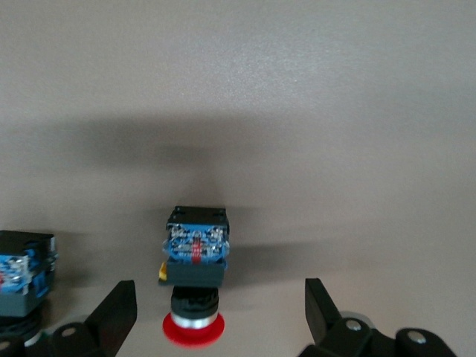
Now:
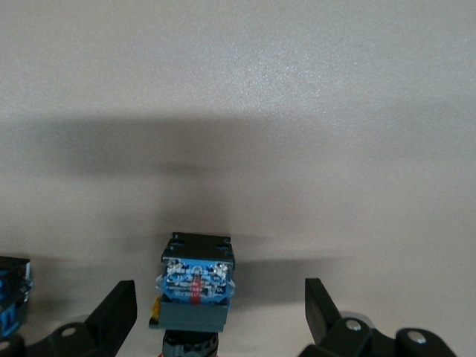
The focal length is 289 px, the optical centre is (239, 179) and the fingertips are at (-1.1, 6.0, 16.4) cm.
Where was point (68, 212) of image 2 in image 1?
[85, 192]
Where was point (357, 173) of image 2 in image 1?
[346, 156]
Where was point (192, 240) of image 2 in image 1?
[192, 211]
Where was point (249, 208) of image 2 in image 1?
[242, 184]
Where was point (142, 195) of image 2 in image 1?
[147, 175]
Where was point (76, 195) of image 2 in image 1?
[91, 177]
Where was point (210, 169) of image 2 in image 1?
[205, 150]
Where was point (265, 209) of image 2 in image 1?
[256, 183]
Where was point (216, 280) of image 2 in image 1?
[213, 242]
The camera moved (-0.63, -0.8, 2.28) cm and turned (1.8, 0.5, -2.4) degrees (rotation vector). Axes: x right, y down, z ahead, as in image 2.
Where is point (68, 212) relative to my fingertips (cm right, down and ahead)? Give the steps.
In image 1: (85, 192)
Lens distortion: small
With the camera's turn undone = (85, 192) rotated by (-1.8, -0.5, 2.4) degrees = (81, 195)
Disparity in y = 195 - 212 = -17 px
Pixels from centre = 195 - 179 = 16 px
Depth = (focal length * move down - pixels from centre * move ahead) / disparity = (289 * (-0.8) - 16 * 2.28) / (-17) = (-231.2 - 36.48) / (-17) = -267.68 / (-17) = 15.7 cm
Right of the camera ≈ -9.4 cm
Down from the camera ≈ 1.8 cm
From the fingertips = (right, down, depth) - fingertips = (-9.4, 1.8, 15.7) - (-1.1, 6.0, 16.4) = (-8.3, -4.2, -0.7) cm
Would closing now pinch that exact spot? no
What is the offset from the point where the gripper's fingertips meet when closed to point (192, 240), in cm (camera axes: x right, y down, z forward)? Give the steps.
In image 1: (192, 211)
Lens distortion: small
With the camera's turn undone = (192, 211) rotated by (-1.8, -0.5, 2.4) degrees = (188, 218)
Disparity in y = 218 - 240 = -22 px
Pixels from centre = 218 - 179 = 39 px
Depth = (focal length * move down - pixels from centre * move ahead) / disparity = (289 * (-0.8) - 39 * 2.28) / (-22) = (-231.2 - 88.92) / (-22) = -320.12 / (-22) = 14.6 cm
Right of the camera = (x - centre x) * depth / focal length = (192 - 239) * 14.6 / 289 = -2.4 cm
Down from the camera = (y - centre y) * depth / focal length = (240 - 179) * 14.6 / 289 = 3.1 cm
From the fingertips = (right, down, depth) - fingertips = (-2.4, 3.1, 14.6) - (-1.1, 6.0, 16.4) = (-1.3, -2.9, -1.8) cm
Would closing now pinch that exact spot? no
